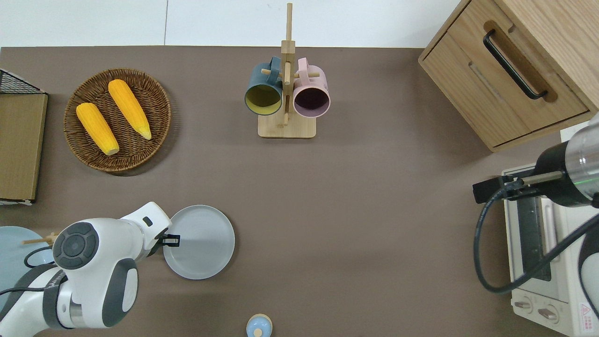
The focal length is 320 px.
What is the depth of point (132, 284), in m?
0.548
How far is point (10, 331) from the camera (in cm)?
46.4
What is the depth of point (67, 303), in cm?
49.5
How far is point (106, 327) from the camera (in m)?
0.515
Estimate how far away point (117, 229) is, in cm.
53.6
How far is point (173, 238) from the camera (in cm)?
75.5
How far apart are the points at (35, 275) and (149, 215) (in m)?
0.191
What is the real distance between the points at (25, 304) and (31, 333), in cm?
5.1
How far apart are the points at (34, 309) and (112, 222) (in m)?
0.162
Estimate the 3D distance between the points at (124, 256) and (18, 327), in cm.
16.1
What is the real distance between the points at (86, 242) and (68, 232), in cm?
3.4
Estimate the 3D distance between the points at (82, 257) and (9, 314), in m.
0.137
